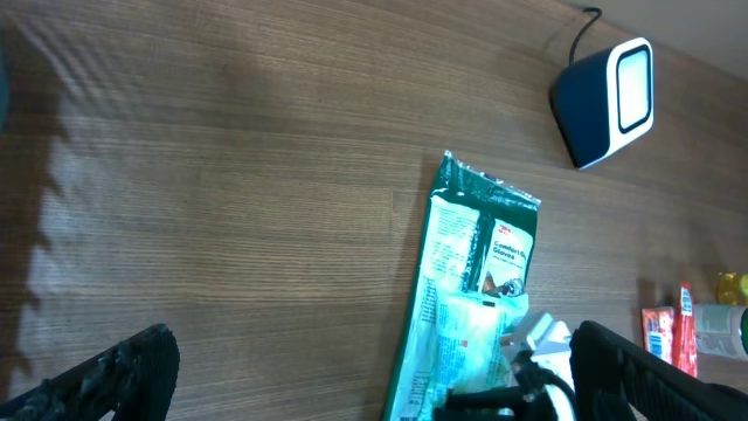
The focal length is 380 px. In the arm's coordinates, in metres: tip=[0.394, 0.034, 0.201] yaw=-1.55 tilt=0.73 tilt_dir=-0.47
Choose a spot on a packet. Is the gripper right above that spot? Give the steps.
Packet: pixel (469, 297)
Spot straight below the gripper: (265, 300)
Gap right in the image ≈ 0.173 m
Gap up in the image ≈ 0.001 m
Image right, in the arm's axes = (cos(yaw), sin(yaw)) = (cos(-1.55), sin(-1.55)) = (0.021, -1.000)
Image up, in the arm's axes = (-sin(yaw), cos(yaw)) = (1.000, 0.021)
Move = gap right · image right + gap up · image up = 0.173 · (0.021, -1.000) + 0.001 · (1.000, 0.021) = (0.005, -0.173) m
Target = tip + move = (0.394, 0.034) + (0.005, -0.173) = (0.399, -0.139) m
Distance to move = √(0.005² + (-0.173)²) = 0.173 m
Lined up (within 0.02 m)? 0.173 ≥ 0.02, so no
